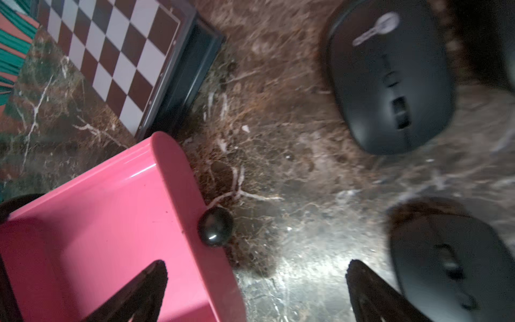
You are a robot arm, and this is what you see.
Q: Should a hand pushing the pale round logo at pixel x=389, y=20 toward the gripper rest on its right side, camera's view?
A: yes
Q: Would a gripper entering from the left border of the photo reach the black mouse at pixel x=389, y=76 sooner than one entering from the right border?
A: no
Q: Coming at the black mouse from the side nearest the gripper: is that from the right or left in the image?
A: left
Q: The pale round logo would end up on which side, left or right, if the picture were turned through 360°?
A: right
